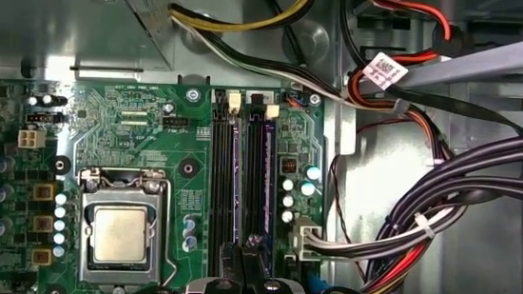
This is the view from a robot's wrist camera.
Input: When adding a border on one side to centre the motherboard at [65, 196], which side gets the border, left or right?
Options: left | right
Output: left
Input: The motherboard at [65, 196] never gets reached by a sideways scan starting at the image centre if the scan goes which way, left or right?
Options: right | left
Output: right
